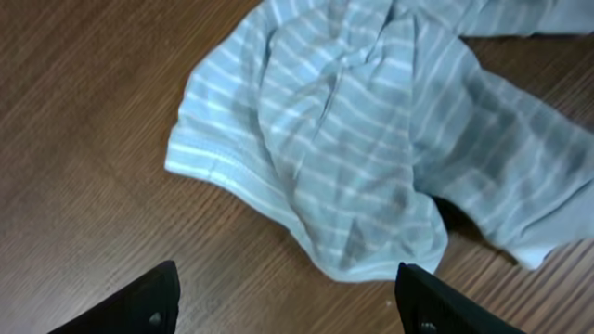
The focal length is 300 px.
Q1. What left-right shift would put the TCP in line with the garment at [349, 119]? (Unit: centimetres) A rough figure will do. Answer in JSON. Use signs: + is right.
A1. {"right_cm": 3}

Q2. Forward distance along the approach axis, fingertips to the garment at [349, 119]? (Unit: centimetres) A rough figure will do. Answer in JSON.
A2. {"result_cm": 8}

